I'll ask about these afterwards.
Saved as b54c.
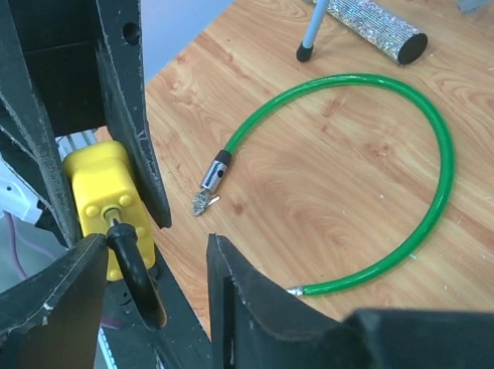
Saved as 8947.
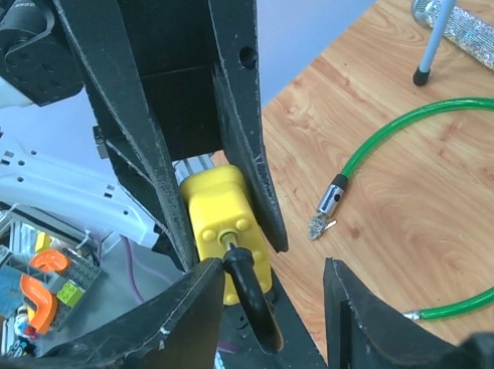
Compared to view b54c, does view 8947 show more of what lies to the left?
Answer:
yes
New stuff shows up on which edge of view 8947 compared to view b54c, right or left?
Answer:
left
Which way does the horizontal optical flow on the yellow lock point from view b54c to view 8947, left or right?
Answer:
right
